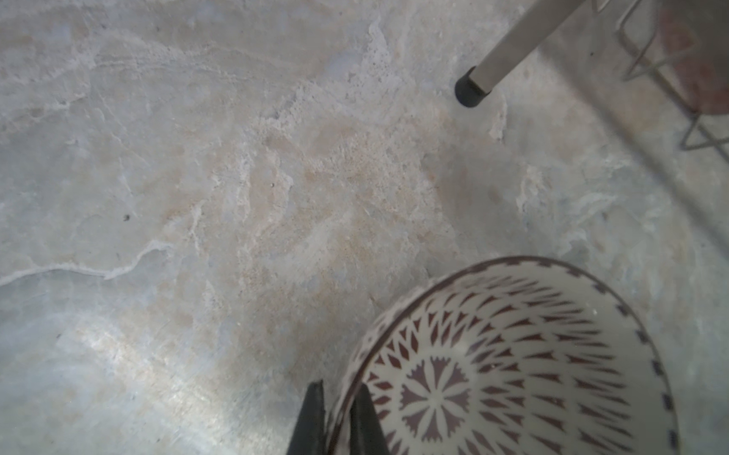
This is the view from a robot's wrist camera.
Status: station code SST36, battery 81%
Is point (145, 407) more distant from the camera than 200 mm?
no
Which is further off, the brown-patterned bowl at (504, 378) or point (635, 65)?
point (635, 65)
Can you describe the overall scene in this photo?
A white bowl with a dark brown rim and a radiating brown pattern inside sits at the lower right, with dark gripper fingers at its edge. The surface beneath is a mottled grey and beige, like marble or stone. At the upper right there is a metal leg with a black tip and part of a wire rack holding something reddish.
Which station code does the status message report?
SST36
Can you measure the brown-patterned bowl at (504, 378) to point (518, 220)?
roughly 75 mm
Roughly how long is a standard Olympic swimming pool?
It is 50 metres long.
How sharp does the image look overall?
It is somewhat soft and blurry, especially around the bowl.
